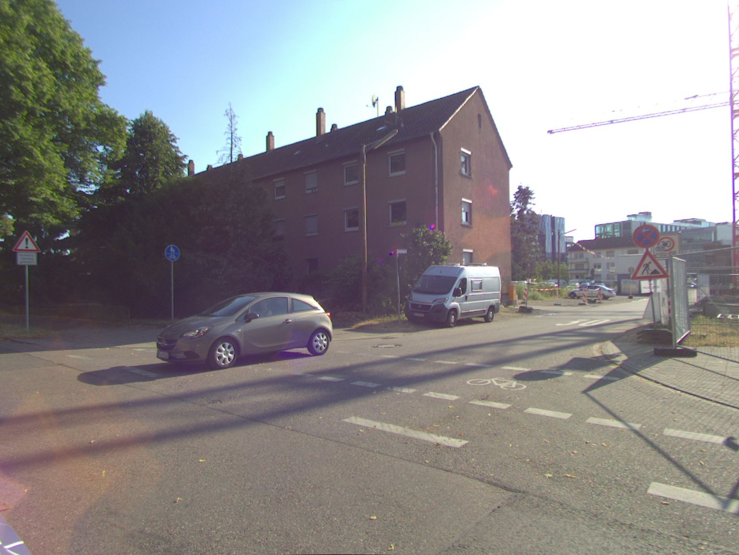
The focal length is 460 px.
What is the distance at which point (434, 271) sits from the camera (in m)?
20.0

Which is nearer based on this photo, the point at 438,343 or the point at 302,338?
the point at 302,338

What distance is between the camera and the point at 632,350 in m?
10.6

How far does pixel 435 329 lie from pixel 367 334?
140 inches

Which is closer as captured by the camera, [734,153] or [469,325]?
[469,325]

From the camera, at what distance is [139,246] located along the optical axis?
19089 mm

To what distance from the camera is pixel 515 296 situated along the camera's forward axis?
3070cm

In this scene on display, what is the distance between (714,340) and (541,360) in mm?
5769

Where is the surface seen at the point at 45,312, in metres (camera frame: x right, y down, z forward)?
(-17.59, 1.87, 24.06)

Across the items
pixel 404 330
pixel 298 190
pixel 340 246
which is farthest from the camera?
pixel 298 190

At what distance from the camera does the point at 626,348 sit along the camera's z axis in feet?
36.1

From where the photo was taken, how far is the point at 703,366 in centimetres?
837

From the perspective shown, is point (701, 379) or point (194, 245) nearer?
point (701, 379)

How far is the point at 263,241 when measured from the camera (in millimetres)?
21842

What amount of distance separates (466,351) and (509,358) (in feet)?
3.97

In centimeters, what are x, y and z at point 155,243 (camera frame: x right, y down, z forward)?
(-980, -150, 2058)

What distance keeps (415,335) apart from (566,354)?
631 cm

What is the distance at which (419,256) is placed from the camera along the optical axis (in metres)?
23.9

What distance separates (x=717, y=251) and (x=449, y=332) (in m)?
9.02

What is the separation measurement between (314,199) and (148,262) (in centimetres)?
1267

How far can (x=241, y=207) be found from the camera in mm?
20031

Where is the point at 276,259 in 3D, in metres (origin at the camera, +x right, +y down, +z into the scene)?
(-4.42, -0.84, 21.70)

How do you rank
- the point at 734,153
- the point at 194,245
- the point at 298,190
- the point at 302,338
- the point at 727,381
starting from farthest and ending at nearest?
the point at 734,153
the point at 298,190
the point at 194,245
the point at 302,338
the point at 727,381
